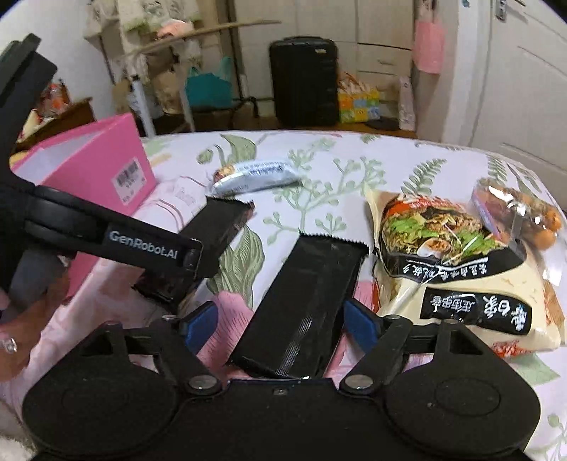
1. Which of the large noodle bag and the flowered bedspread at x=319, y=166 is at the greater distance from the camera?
The flowered bedspread
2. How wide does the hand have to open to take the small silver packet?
Approximately 3.4 cm
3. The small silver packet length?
Approximately 8.9 cm
